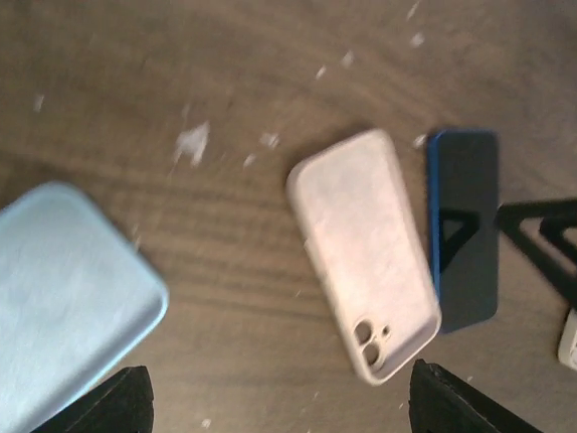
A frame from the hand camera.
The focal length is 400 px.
Question: From the camera, how far is the phone case located at (56, 296)? Answer in a sentence.
Answer: From the viewpoint of this photo, the phone case located at (56, 296) is 17.0 centimeters away.

Question: The beige case located at (347, 191) - right of the hand or not?
Answer: Yep

Question: What advance is still needed to bring the fingertips level with the beige case located at (347, 191)? Answer in a sentence.
Answer: For the fingertips to be even with the beige case located at (347, 191), the arm must advance 16.0 centimeters.

Question: Is the phone case located at (56, 296) on the gripper's right or left side? Answer in a sentence.
Answer: Horizontally, the phone case located at (56, 296) is offset from the gripper to the left.

